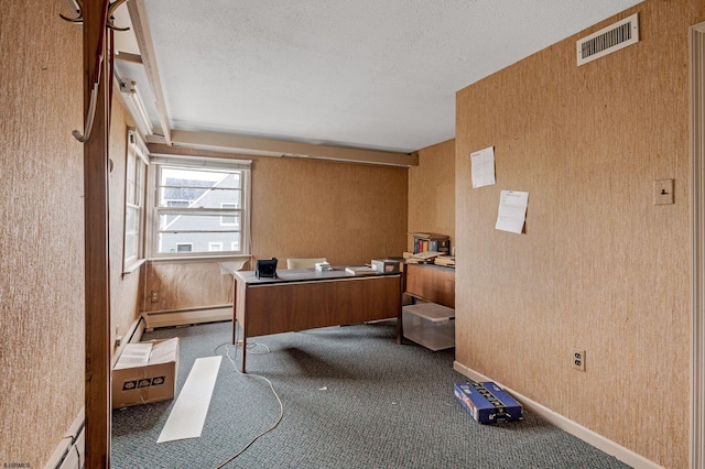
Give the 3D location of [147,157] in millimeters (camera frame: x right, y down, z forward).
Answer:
(-2473, -922, 3959)

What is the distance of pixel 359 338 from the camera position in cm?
369

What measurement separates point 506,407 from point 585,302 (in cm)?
82

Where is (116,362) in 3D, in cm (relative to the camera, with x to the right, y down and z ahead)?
(-176, 96, 246)

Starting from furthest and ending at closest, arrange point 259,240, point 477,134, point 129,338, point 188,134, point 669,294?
point 259,240, point 188,134, point 129,338, point 477,134, point 669,294

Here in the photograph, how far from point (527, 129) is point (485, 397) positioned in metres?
1.85

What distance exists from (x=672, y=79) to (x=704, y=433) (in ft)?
5.38

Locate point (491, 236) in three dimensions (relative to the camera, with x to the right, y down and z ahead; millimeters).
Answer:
(1071, 13, 2527)

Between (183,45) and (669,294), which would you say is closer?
(669,294)

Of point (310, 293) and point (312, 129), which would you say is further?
point (312, 129)

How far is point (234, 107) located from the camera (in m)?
3.27

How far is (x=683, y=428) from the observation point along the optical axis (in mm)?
1536

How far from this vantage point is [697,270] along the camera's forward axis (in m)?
1.50

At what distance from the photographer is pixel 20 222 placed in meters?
1.14

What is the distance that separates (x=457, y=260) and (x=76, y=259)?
8.53 feet

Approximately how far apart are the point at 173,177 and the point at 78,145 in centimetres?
269

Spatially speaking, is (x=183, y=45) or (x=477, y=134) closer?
(x=183, y=45)

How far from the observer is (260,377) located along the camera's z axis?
272cm

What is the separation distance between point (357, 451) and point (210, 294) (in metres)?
3.22

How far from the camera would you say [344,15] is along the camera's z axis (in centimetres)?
185

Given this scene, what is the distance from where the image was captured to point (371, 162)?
16.1 ft

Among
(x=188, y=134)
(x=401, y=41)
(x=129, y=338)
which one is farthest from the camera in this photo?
(x=188, y=134)

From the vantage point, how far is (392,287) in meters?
3.47
